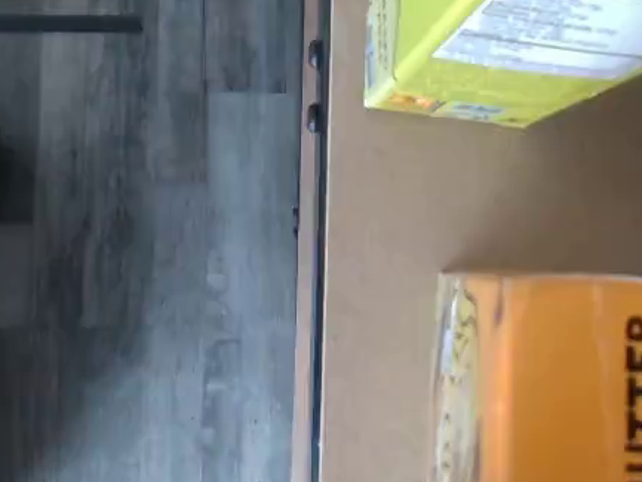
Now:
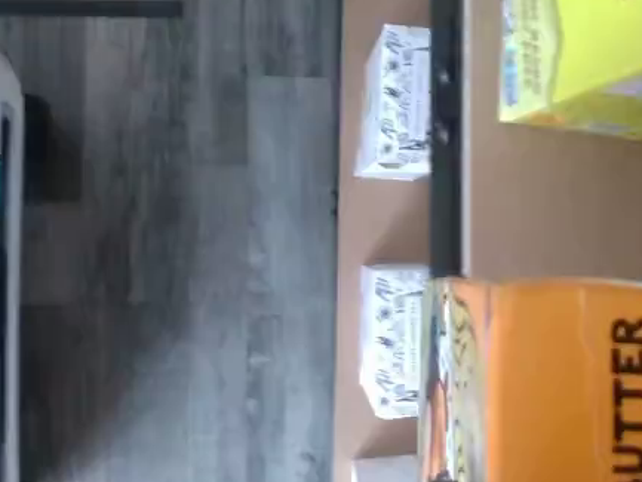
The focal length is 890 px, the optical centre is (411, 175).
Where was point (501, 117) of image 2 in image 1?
[366, 103]
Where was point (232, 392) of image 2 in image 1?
[187, 420]
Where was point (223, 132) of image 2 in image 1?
[182, 150]
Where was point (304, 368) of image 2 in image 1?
[264, 395]
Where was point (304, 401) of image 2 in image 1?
[264, 429]
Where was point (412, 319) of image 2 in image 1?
hidden
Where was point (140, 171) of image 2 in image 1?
[95, 190]
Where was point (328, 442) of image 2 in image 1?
[288, 473]
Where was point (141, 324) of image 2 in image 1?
[94, 348]
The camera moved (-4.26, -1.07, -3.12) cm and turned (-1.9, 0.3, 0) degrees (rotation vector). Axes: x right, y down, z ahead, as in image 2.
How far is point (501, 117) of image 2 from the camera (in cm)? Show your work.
Match in image 1: (366, 103)
Lens distortion: small
Without the rotation = (366, 103) rotated by (1.9, -0.3, 0) degrees = (361, 73)
Shift in x = 361 - 501 = -140 px
Pixels from centre = 361 - 411 = -50 px
Depth = (focal length · move right - pixels from centre · move ahead) / shift = (890 · (-4.26) - (-50) · (-3.12)) / (-140) = (-3791.4 - 156) / (-140) = -3947.4 / (-140) = 28.2 cm
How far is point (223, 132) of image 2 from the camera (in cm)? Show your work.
Match in image 1: (182, 150)
Lens distortion: small
Without the rotation = (182, 150) rotated by (1.9, -0.3, 0) degrees = (177, 120)
Shift in x = 177 - 223 = -46 px
Pixels from centre = 177 - 411 = -234 px
Depth = (focal length · move right - pixels from centre · move ahead) / shift = (890 · (-4.26) - (-234) · (-3.12)) / (-46) = (-3791.4 - 730.08) / (-46) = -4521.48 / (-46) = 98.3 cm
